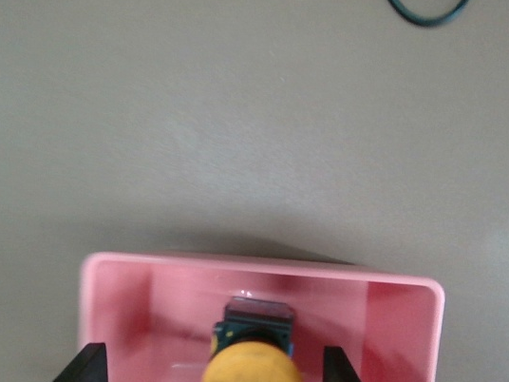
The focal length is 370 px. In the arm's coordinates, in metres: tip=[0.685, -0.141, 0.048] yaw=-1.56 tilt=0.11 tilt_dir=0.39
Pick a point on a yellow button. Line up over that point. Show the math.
Yellow button: at (252, 381)
Going straight down, the gripper lands at: (218, 354)
Offset right in the image ≈ 0.015 m
Offset up in the image ≈ 0.002 m
Image right, in the arm's axes = (cos(yaw), sin(yaw)) = (cos(-1.56), sin(-1.56)) = (0.011, -1.000)
Image up, in the arm's axes = (-sin(yaw), cos(yaw)) = (1.000, 0.011)
Move = offset right · image right + offset up · image up = 0.015 · (0.011, -1.000) + 0.002 · (1.000, 0.011) = (0.002, -0.015) m
Goal = tip + move = (0.685, -0.141) + (0.002, -0.015) = (0.687, -0.156) m
Distance to move = √(0.002² + (-0.015)²) = 0.015 m
Lined up before the move (within 0.02 m)? 0.015 < 0.02, so yes
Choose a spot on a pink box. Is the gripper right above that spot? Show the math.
Pink box: at (155, 305)
Going straight down, the gripper lands at: (218, 354)
Offset right in the image ≈ -0.043 m
Offset up in the image ≈ 0.009 m
Image right, in the arm's axes = (cos(yaw), sin(yaw)) = (cos(-1.56), sin(-1.56)) = (0.011, -1.000)
Image up, in the arm's axes = (-sin(yaw), cos(yaw)) = (1.000, 0.011)
Move = offset right · image right + offset up · image up = -0.043 · (0.011, -1.000) + 0.009 · (1.000, 0.011) = (0.009, 0.043) m
Goal = tip + move = (0.685, -0.141) + (0.009, 0.043) = (0.694, -0.098) m
Distance to move = √(0.009² + 0.043²) = 0.044 m
Lined up (within 0.02 m)? 0.044 ≥ 0.02, so no
